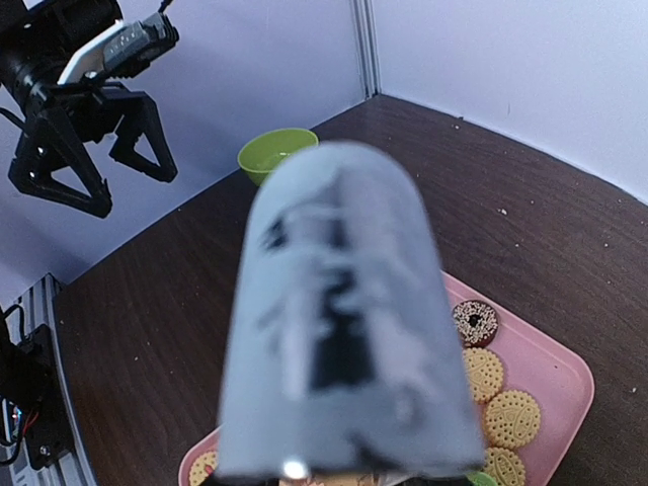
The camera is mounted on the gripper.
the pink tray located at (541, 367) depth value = 24.2 centimeters
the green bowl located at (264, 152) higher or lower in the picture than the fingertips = higher
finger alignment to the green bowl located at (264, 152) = left by 9.8 centimeters, then up by 0.9 centimeters
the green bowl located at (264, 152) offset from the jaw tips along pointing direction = 43.9 centimeters
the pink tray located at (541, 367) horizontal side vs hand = right
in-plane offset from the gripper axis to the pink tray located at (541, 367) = right by 18.0 centimeters, then down by 11.0 centimeters
